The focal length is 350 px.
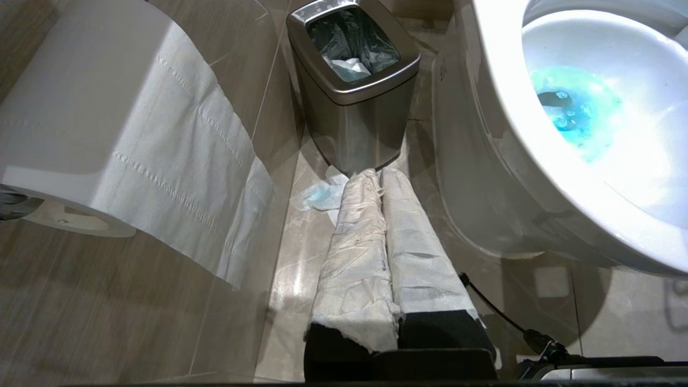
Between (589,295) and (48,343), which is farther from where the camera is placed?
(589,295)

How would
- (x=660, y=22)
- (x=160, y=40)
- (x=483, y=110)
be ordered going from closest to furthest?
1. (x=160, y=40)
2. (x=483, y=110)
3. (x=660, y=22)

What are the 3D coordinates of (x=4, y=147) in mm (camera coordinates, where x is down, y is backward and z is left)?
(-19, -136, 135)

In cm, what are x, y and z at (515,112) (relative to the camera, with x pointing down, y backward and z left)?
(-9.0, -37.9, -18.6)

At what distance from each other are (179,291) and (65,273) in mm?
153

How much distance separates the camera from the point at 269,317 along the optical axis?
69.0 cm

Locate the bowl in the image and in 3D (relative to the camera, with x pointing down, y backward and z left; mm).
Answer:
(510, 139), at (-61, -381, -181)

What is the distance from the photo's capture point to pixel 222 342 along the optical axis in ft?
1.633

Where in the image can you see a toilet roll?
[107,118]

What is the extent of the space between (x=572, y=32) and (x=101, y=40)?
639mm

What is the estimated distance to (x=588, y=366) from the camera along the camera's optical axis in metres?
0.422

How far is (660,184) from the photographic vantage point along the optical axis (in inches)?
18.28

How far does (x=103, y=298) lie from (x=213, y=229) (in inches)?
4.88

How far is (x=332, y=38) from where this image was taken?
2.255 feet

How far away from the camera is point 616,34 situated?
53.5 centimetres

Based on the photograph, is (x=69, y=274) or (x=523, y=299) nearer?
(x=69, y=274)

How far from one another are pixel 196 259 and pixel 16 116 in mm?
110

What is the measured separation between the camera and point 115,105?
15.4cm

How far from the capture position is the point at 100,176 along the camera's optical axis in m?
0.143
